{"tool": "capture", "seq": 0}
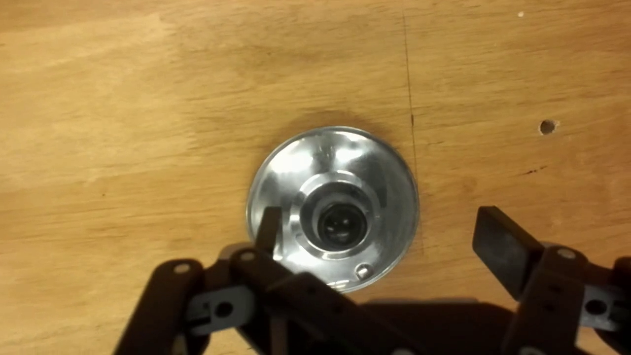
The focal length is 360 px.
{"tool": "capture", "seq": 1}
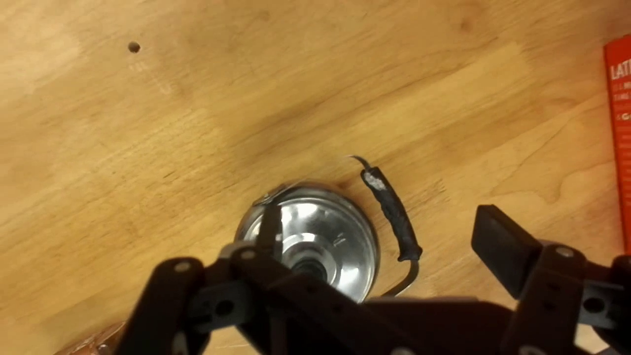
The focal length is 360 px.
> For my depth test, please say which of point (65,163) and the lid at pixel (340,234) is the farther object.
Point (65,163).
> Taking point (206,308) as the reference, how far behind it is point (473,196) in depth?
22 cm.
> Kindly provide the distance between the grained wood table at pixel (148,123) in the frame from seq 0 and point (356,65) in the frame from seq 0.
11 cm.
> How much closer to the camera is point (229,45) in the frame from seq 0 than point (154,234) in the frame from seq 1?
14 cm.
